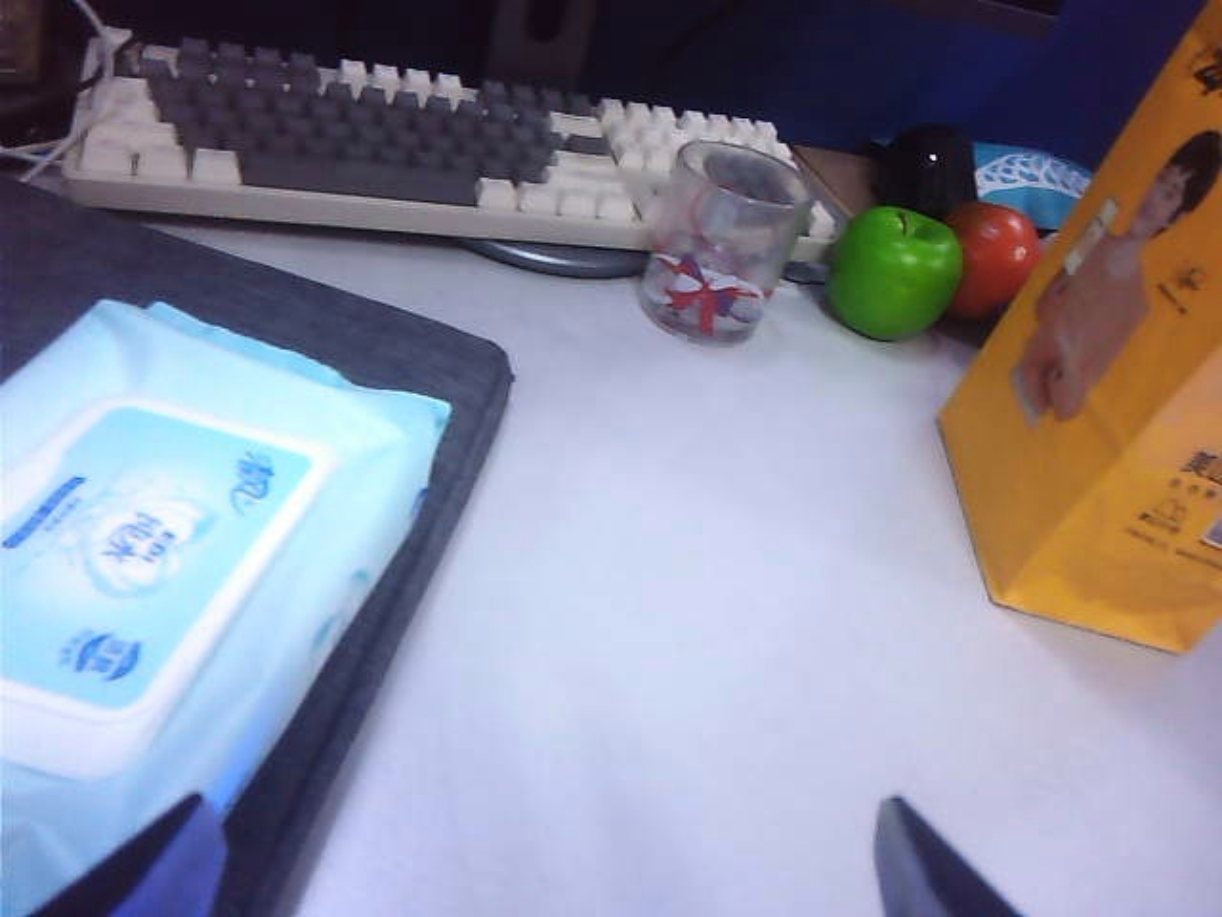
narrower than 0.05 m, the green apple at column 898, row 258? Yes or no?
no
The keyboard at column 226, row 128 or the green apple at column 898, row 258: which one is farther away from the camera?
the green apple
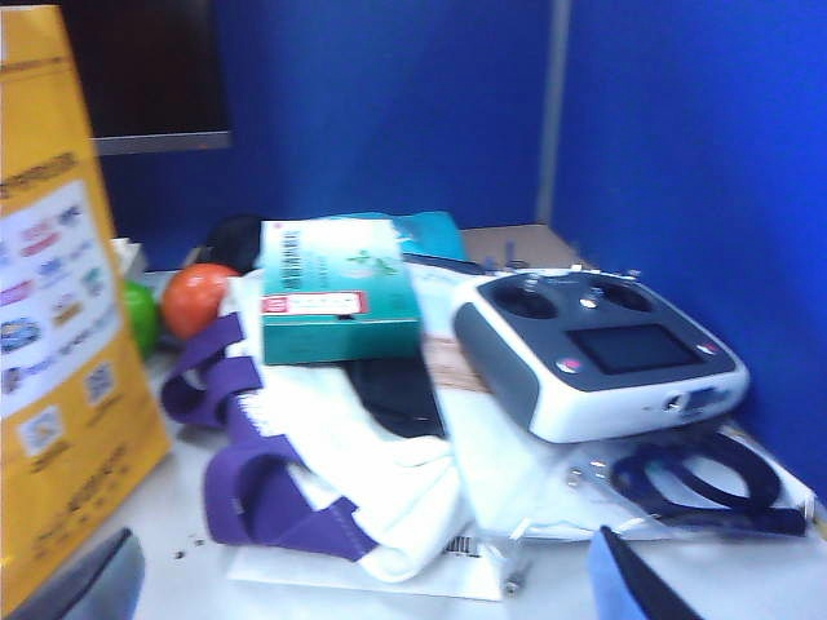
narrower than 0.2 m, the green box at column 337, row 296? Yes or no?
yes
